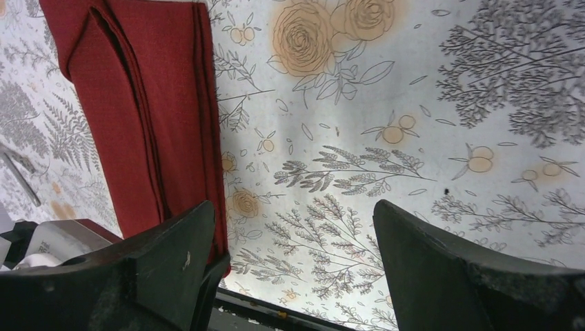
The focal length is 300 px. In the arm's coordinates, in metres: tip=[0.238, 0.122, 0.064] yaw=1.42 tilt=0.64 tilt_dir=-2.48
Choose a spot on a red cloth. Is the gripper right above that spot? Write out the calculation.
Red cloth: at (134, 46)
Where the gripper would land: (338, 161)
Error right in the image ≈ -0.163 m
Error up in the image ≈ 0.068 m
Image right, in the arm's axes = (cos(yaw), sin(yaw)) = (cos(1.42), sin(1.42)) = (0.150, 0.989)
Image up, in the arm's axes = (-sin(yaw), cos(yaw)) = (-0.989, 0.150)
Move = error right × image right + error up × image up = -0.163 × (0.150, 0.989) + 0.068 × (-0.989, 0.150) = (-0.092, -0.151) m
Goal = tip + move = (0.238, 0.122) + (-0.092, -0.151) = (0.146, -0.029) m
Length of the move = √((-0.092)² + (-0.151)²) = 0.177 m
Lined up (within 0.02 m)? 0.177 ≥ 0.02, so no
